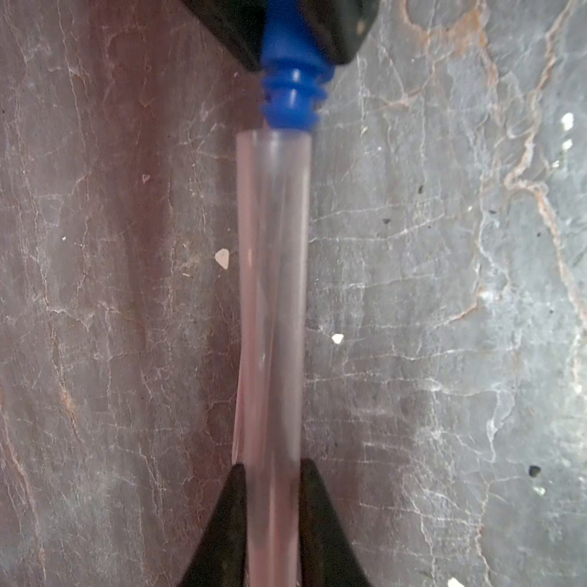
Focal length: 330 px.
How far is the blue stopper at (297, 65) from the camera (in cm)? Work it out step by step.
True size ≈ 1.4 cm
Edges: (262, 65), (333, 65)
Size in pixels = 333 - 262 = 71 px
Distance = focal length · true size / size in pixels = 330 · 1.4 / 71 = 6.5 cm
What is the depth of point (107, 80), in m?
0.173
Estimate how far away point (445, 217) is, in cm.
11.3
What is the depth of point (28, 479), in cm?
28.1
